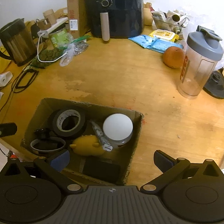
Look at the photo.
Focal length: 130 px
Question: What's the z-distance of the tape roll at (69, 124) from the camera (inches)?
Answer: 10.5

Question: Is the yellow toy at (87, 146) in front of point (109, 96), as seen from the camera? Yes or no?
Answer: Yes.

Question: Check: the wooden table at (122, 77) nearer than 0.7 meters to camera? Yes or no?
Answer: Yes.

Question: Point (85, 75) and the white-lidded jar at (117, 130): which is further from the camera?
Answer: point (85, 75)

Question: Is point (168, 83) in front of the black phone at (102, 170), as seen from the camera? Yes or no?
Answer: No.

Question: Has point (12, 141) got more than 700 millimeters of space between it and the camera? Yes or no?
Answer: No.

